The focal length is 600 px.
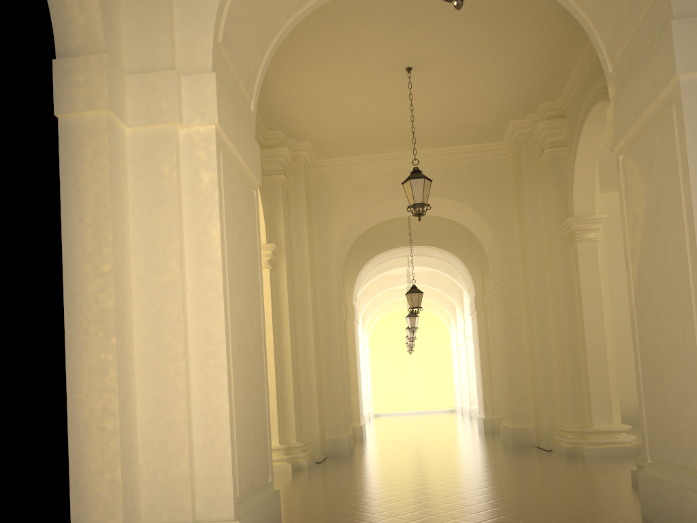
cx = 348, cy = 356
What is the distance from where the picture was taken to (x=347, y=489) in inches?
334

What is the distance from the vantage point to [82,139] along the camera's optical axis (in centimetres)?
450

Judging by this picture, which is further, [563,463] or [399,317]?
[399,317]

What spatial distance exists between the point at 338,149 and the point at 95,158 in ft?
29.5

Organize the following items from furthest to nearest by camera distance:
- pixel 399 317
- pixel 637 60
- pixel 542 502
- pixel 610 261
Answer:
pixel 399 317 > pixel 610 261 > pixel 542 502 > pixel 637 60

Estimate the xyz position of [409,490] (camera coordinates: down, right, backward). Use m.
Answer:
(1.80, 0.82, -8.03)

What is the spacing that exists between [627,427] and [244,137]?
8525 millimetres

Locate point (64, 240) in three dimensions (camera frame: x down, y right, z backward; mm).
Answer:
(-873, -2129, -4465)

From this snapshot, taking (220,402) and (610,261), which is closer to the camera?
(220,402)

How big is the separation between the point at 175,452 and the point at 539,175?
10.0 m

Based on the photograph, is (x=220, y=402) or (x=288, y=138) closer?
(x=220, y=402)

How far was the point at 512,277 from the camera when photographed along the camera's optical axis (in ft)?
42.3

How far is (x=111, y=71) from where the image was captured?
4.52 m

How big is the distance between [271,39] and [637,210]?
156 inches

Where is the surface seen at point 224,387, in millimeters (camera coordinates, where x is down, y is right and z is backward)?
(245, -972, -4691)

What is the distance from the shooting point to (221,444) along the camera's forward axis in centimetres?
467

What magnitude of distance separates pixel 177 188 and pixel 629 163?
408 centimetres

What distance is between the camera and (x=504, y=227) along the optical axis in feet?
42.7

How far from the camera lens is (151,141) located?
4763 mm

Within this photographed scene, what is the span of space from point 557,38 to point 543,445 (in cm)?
724

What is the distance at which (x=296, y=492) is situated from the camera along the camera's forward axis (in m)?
8.45

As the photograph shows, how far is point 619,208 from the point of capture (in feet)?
56.4

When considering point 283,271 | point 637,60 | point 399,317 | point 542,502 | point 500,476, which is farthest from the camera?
point 399,317
